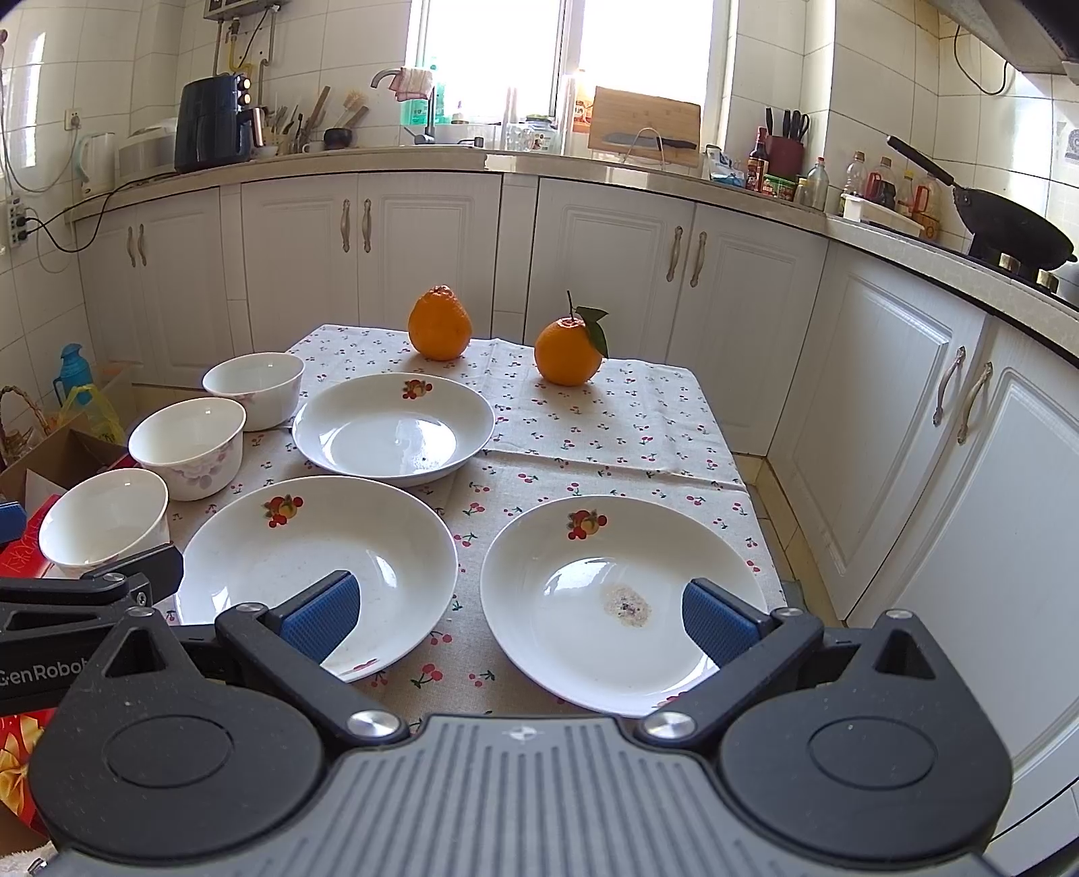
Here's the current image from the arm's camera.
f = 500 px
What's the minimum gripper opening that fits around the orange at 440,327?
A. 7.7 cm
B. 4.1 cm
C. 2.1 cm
A.
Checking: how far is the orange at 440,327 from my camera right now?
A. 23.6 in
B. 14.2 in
A.
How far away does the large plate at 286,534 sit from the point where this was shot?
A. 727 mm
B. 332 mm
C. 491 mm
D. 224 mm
B.
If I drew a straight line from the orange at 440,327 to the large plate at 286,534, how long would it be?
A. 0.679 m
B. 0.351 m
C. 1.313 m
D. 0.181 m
B.
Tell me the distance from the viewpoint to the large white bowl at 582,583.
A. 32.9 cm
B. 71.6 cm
A.
